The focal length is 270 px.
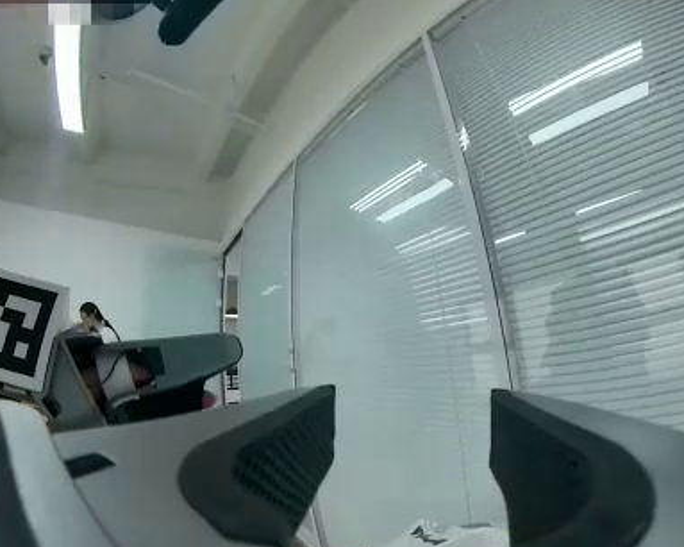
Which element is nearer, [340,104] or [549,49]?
[549,49]

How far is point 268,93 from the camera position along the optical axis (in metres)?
2.519

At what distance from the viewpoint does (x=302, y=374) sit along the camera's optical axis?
134.3cm

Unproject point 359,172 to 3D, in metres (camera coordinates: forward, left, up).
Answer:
(1.131, -0.065, 0.437)

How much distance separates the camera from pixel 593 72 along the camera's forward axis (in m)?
0.378

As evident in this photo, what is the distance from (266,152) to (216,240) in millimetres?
1518

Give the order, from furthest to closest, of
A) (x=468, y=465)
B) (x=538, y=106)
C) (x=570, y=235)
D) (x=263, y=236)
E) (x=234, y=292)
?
(x=234, y=292)
(x=263, y=236)
(x=468, y=465)
(x=538, y=106)
(x=570, y=235)

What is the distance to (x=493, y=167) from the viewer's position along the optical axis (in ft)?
2.023

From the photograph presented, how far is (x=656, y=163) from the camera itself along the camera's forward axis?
282 millimetres

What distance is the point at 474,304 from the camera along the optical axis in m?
0.631

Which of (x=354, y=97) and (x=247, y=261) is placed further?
(x=247, y=261)

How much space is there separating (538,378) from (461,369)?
204mm

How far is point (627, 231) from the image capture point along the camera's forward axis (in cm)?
34.1

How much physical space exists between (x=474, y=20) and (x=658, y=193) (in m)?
0.941

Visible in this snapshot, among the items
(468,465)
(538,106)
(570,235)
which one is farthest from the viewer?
(468,465)

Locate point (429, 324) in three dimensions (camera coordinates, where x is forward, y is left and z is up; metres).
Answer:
(0.742, -0.247, -0.150)

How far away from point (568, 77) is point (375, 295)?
90.5 centimetres

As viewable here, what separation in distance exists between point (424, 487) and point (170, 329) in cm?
302.0

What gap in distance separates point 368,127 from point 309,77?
1266 mm

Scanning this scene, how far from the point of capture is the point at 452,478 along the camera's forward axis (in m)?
0.615

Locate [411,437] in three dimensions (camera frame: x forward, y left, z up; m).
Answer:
(0.753, -0.193, -0.515)

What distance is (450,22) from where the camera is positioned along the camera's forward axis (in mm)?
795

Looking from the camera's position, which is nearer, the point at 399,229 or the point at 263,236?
the point at 399,229
